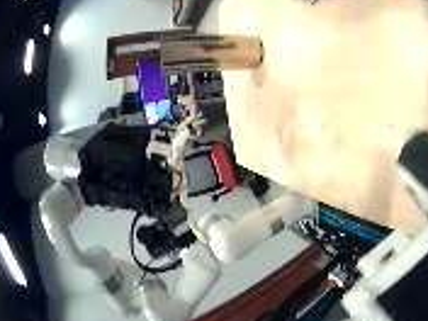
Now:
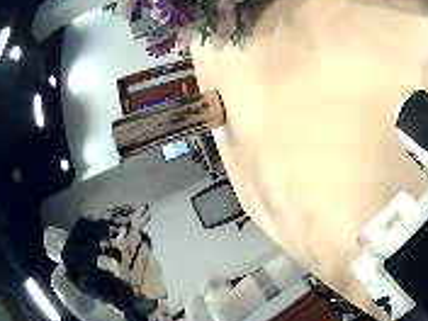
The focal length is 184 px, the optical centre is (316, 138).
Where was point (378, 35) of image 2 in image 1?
[419, 9]
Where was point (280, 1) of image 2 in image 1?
out of view
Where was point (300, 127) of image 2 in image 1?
[359, 53]
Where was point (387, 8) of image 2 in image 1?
[425, 0]
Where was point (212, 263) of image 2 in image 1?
hidden
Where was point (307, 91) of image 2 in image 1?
[372, 31]
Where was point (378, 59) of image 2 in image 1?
[417, 19]
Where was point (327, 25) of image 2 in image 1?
[393, 0]
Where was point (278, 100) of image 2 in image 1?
[343, 37]
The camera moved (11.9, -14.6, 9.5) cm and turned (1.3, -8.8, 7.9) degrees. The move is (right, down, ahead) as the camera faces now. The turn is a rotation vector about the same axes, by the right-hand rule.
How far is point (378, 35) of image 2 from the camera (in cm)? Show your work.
In image 1: (419, 9)
Lens distortion: too large to triangulate
Estimated depth ~ 10.2 cm
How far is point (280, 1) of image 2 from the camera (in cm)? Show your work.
In image 1: out of view, so can't triangulate
Estimated depth ~ 15.4 cm
